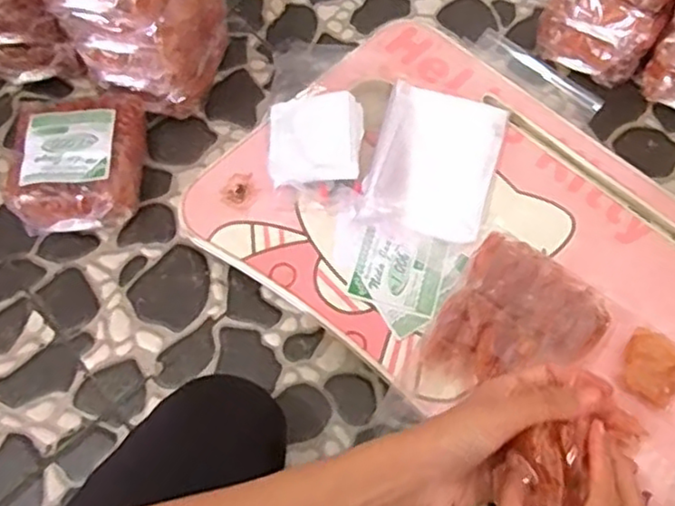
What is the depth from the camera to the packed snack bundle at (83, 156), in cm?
73.4
